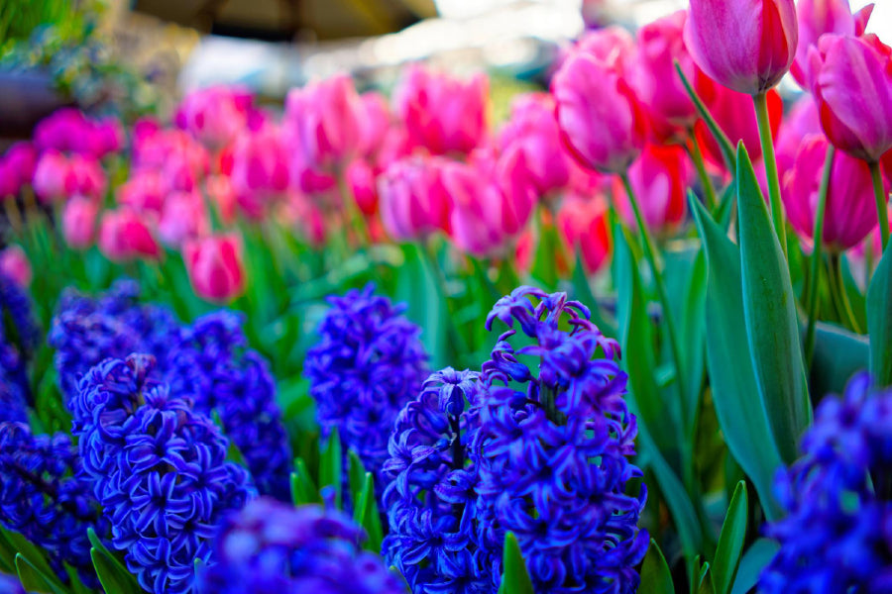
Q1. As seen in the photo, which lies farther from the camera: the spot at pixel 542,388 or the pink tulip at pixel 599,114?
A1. the pink tulip at pixel 599,114

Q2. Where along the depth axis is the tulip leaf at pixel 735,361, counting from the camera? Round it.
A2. 0.48 meters

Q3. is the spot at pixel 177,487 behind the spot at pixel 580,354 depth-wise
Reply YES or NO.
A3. YES

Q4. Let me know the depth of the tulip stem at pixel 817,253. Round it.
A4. 0.48 meters

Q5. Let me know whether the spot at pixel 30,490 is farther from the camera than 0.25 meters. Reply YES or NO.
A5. YES

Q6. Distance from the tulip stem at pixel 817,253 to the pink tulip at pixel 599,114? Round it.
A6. 0.14 meters

